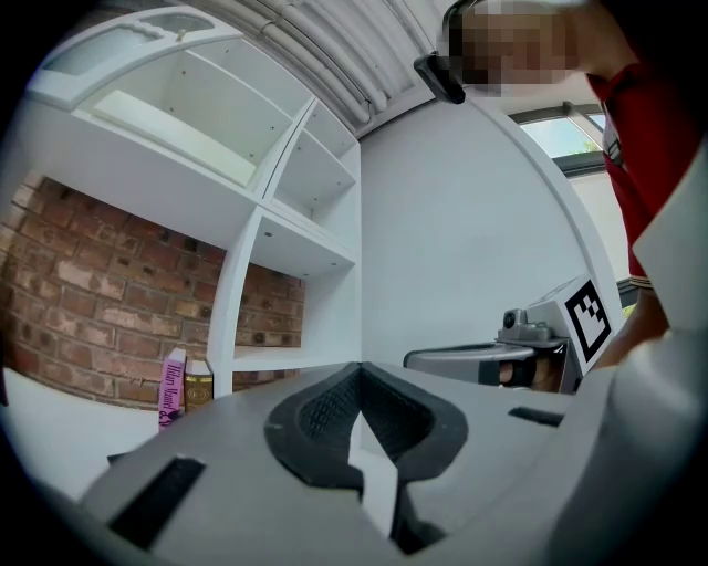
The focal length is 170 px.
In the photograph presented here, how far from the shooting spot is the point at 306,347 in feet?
1.609

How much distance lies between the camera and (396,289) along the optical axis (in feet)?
2.450

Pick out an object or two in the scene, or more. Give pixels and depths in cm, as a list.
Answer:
- plain white wall (466, 243): 60.3 cm

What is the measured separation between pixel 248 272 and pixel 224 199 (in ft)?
1.046

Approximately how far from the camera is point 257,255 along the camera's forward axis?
0.398 meters

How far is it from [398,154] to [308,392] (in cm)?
134.6

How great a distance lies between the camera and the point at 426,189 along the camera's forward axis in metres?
0.777

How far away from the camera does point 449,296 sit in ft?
1.963

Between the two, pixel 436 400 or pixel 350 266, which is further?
pixel 350 266

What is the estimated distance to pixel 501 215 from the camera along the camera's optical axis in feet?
1.736

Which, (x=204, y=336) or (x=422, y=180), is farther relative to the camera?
(x=422, y=180)

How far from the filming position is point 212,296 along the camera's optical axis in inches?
15.67

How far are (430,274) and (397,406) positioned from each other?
67.7 cm

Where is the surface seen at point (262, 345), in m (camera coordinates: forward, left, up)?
(0.492, 0.307, -0.210)

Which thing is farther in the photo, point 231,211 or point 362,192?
point 362,192

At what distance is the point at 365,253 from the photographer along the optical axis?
91.1 cm

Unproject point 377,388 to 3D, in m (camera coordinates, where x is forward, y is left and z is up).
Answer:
(0.082, -0.012, -0.059)

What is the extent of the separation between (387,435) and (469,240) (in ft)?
2.422
